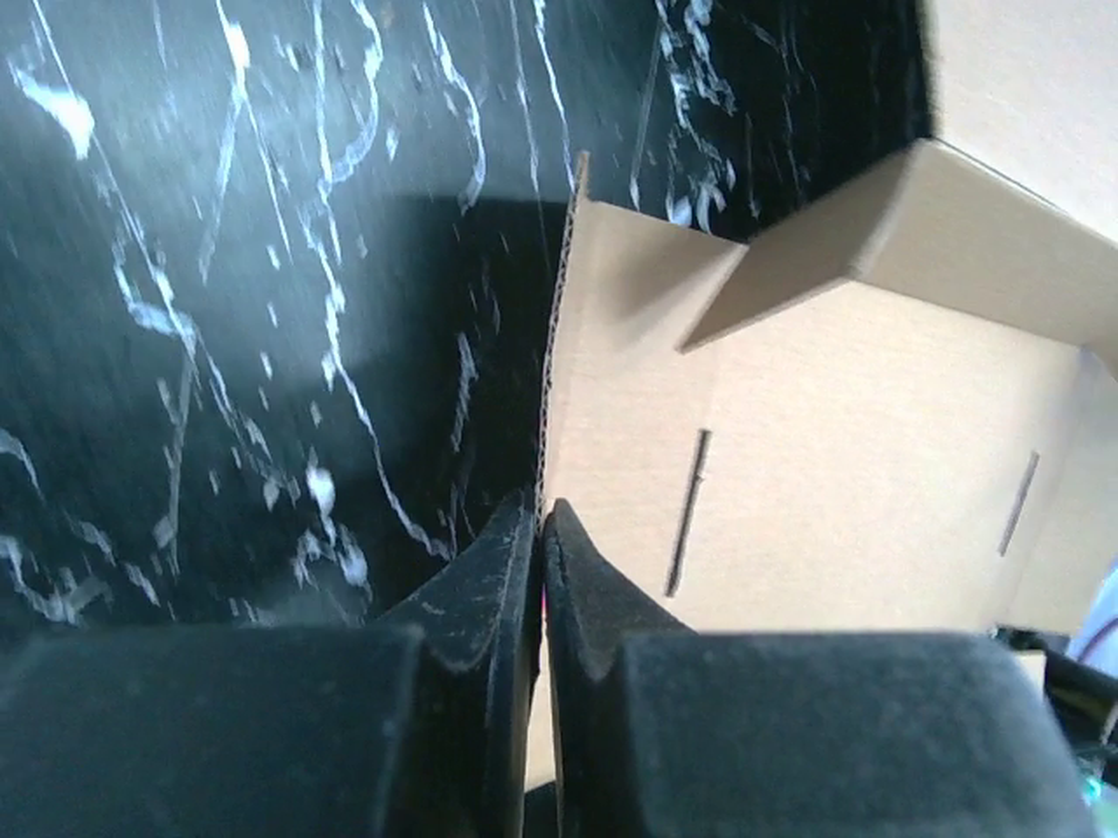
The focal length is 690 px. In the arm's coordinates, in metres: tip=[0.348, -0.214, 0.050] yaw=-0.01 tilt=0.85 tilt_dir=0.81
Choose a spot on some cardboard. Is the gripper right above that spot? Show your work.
Cardboard: at (895, 365)
Where the gripper would land: (459, 468)
Error right in the image ≈ 0.182 m
Error up in the image ≈ 0.007 m
Image right, in the arm's axes = (cos(yaw), sin(yaw)) = (cos(-0.01), sin(-0.01)) = (1.000, -0.010)
Image up, in the arm's axes = (-sin(yaw), cos(yaw)) = (0.010, 1.000)
Move = error right * image right + error up * image up = 0.182 * (1.000, -0.010) + 0.007 * (0.010, 1.000) = (0.182, 0.005) m
Goal = tip + move = (0.348, -0.214) + (0.182, 0.005) = (0.530, -0.209) m
Distance to move = sqrt(0.182^2 + 0.005^2) = 0.182 m
Lined up (within 0.02 m)? 0.182 >= 0.02, so no
